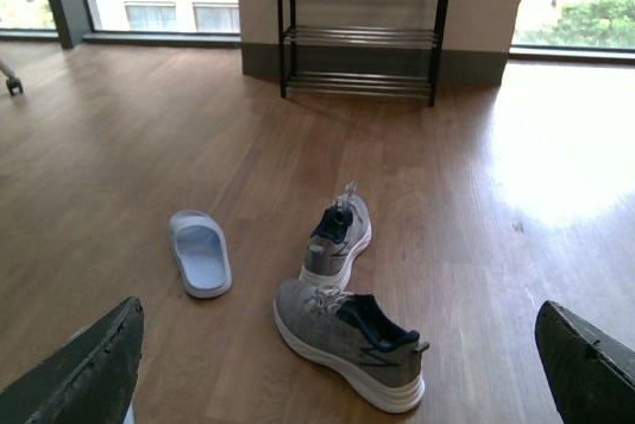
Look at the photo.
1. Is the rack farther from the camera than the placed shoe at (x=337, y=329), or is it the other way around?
The rack.
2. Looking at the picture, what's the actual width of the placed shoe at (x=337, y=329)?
Somewhere near 10.8 cm.
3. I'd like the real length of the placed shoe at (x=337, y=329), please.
Maybe 24.8 cm.
